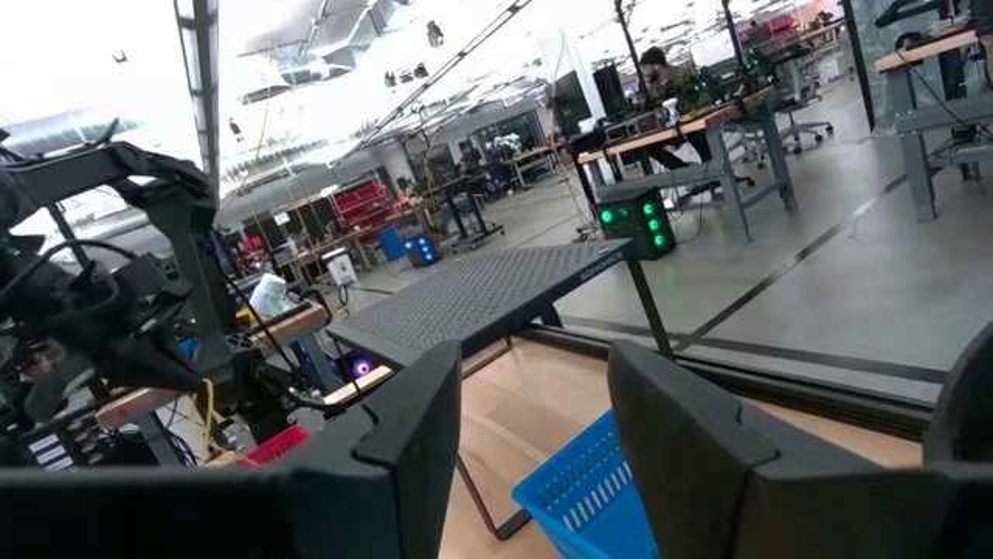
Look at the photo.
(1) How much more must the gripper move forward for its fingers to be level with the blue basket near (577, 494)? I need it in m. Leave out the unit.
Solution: 0.183
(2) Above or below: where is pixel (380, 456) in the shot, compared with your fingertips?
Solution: Below.
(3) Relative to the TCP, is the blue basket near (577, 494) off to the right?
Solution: Yes.
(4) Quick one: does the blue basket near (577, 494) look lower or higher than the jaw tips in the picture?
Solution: Lower.
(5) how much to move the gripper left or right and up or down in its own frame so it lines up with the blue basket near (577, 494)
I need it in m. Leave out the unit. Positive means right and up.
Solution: [0.048, -0.214]
